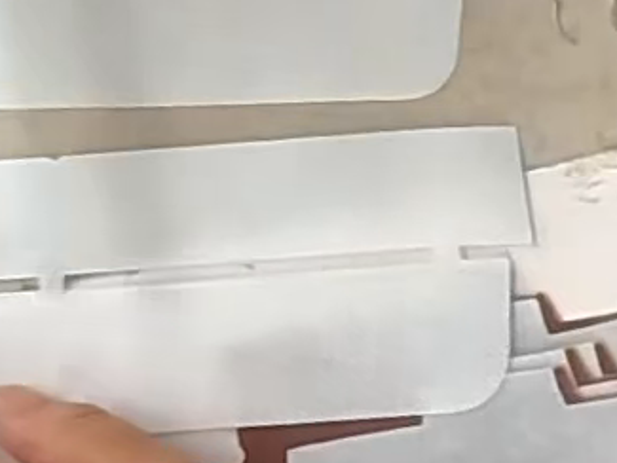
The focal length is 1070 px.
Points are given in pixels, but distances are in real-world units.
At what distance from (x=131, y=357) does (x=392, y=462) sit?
0.065m

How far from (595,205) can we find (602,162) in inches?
0.44

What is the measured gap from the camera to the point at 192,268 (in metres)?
0.258

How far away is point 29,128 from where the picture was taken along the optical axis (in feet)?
0.895

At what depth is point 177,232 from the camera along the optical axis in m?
0.261

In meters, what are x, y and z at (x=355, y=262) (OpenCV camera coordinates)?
(0.011, 0.007, 0.255)

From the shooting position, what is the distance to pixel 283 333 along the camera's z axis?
0.826ft

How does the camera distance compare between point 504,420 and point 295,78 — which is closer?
point 504,420

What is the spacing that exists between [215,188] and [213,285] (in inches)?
0.96

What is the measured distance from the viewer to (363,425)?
244 millimetres

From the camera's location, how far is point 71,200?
0.871 ft

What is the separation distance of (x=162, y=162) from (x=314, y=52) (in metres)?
0.049

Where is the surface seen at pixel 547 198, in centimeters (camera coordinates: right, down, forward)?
(5.8, -0.8, 26.2)

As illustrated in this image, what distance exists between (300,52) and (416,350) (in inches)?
3.30

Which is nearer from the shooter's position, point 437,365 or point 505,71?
point 437,365

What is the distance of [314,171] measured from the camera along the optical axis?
0.865 ft

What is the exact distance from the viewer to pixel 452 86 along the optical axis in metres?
0.271

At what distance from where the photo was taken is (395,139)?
26.5 centimetres

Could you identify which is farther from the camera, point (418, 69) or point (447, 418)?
point (418, 69)

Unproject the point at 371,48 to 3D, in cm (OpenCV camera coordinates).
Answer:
(1.6, -4.8, 27.6)

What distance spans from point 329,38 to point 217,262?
6.7cm
